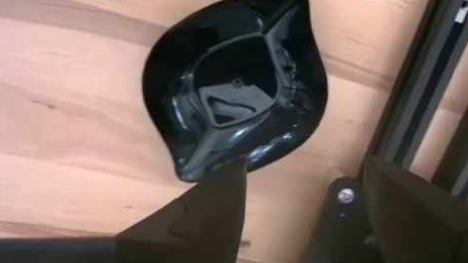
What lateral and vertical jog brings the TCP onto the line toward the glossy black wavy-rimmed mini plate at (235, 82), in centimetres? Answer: Shift it 3.1 centimetres to the left and 1.4 centimetres up.
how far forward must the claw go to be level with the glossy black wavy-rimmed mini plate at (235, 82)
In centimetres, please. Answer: Roughly 5.8 centimetres.
